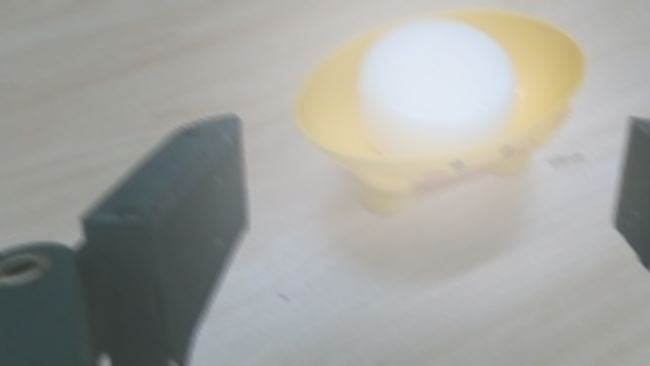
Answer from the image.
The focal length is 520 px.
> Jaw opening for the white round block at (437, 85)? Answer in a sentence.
The breadth of the white round block at (437, 85) is about 6.3 centimetres.
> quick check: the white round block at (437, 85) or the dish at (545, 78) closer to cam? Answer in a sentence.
Comparing the white round block at (437, 85) with the dish at (545, 78), the nearer to the camera is the white round block.
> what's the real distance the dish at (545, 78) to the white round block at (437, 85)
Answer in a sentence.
The distance separating the dish at (545, 78) and the white round block at (437, 85) is roughly 6.3 centimetres.
